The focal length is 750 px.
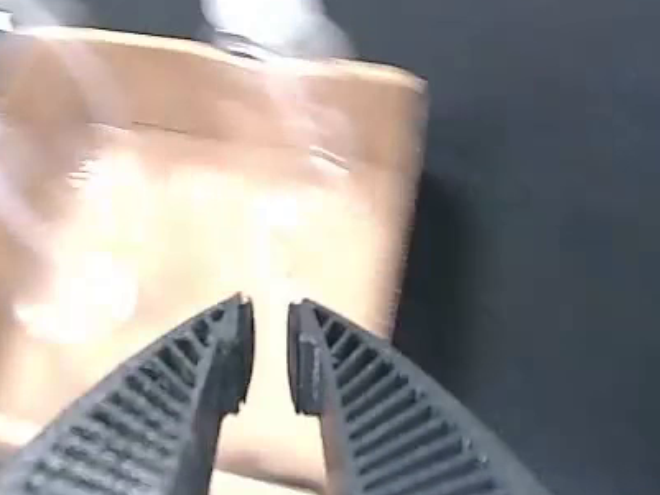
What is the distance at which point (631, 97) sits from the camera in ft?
0.971

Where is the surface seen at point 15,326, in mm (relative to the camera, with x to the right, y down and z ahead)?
(-116, 29, 277)

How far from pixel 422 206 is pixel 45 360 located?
0.148m

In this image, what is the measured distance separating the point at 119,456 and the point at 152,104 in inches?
9.16

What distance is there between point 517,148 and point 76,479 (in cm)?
23.6

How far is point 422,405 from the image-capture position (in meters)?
0.101

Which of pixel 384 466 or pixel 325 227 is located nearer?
pixel 384 466

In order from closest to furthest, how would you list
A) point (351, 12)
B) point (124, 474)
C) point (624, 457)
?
point (124, 474)
point (624, 457)
point (351, 12)

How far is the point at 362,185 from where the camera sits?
0.288 meters

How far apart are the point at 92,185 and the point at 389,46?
0.455ft

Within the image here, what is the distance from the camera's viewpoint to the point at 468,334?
258 millimetres

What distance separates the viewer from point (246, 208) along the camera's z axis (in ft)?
0.958

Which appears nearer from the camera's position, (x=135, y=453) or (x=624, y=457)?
(x=135, y=453)

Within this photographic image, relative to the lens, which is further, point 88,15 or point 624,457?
point 88,15

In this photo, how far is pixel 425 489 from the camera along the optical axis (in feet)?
0.289

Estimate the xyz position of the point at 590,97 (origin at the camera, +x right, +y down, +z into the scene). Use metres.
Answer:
(0.104, -0.060, 0.298)

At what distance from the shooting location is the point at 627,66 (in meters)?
0.302

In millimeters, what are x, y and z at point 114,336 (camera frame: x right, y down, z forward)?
(-78, 32, 273)

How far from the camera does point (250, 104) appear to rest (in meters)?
0.289

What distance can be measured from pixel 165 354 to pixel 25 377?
180 mm

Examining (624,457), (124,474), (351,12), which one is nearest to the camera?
(124,474)

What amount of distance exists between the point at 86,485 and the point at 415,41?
0.269 m

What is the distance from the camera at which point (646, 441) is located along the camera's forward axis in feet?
0.792
